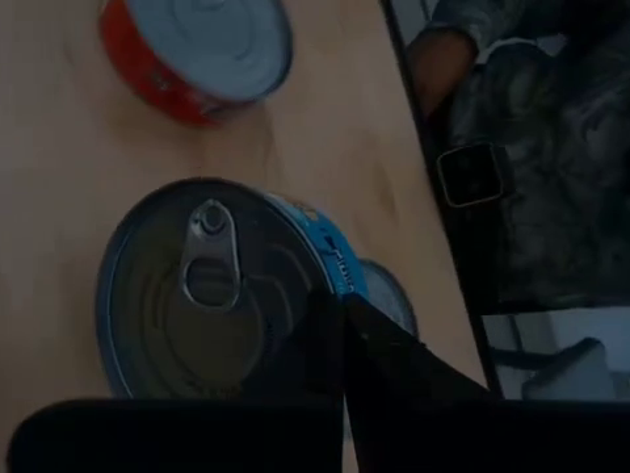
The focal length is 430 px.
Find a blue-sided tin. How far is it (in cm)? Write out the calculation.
Location: (222, 254)
Opposite edges: (97, 288), (365, 288)
Size in the image = 365 - 97 = 268 px
Actual size ~ 7.8 cm
Depth = focal length * actual size / size in the image = 430 * 7.8 / 268 = 12.5 cm
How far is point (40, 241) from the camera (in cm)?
15.3
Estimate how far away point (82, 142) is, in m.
0.168
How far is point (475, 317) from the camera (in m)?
0.345
